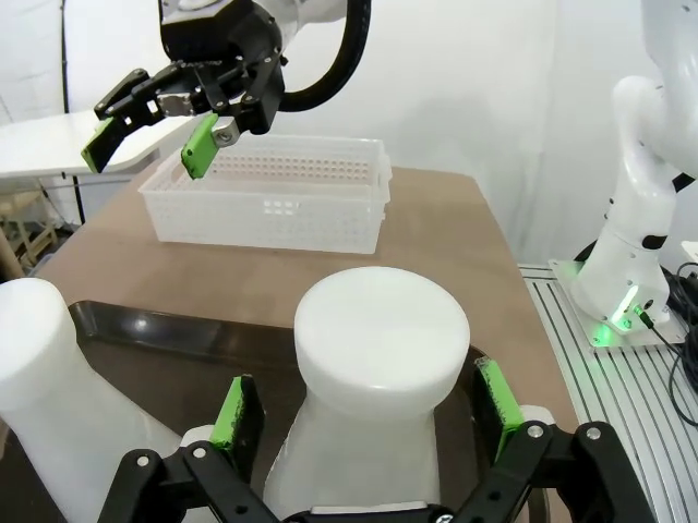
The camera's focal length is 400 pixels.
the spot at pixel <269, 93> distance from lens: 23.9 centimetres
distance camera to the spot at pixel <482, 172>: 129.6 centimetres
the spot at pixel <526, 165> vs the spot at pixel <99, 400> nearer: the spot at pixel <99, 400>
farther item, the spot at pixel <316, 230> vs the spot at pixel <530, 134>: the spot at pixel <530, 134>
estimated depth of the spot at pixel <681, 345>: 53.5 centimetres
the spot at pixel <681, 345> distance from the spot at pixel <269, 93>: 77.4 centimetres
